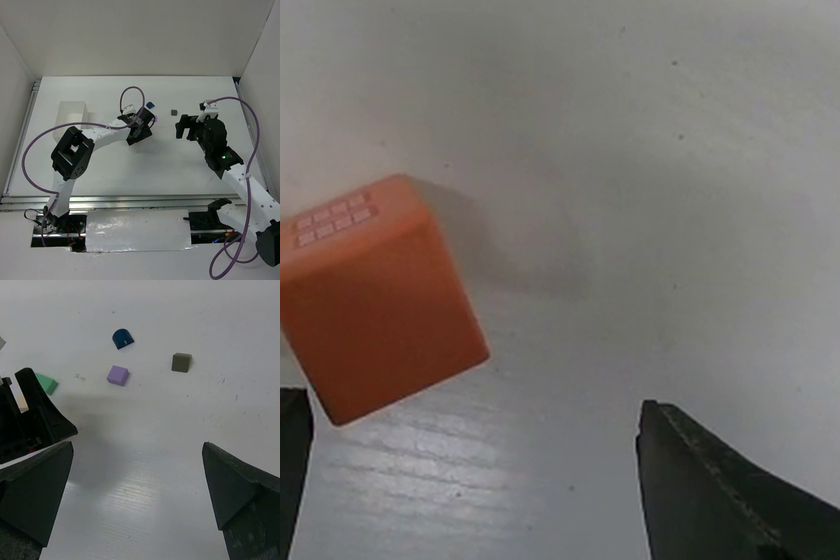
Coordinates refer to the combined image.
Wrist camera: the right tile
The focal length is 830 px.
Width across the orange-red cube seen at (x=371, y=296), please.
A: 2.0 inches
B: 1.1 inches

B

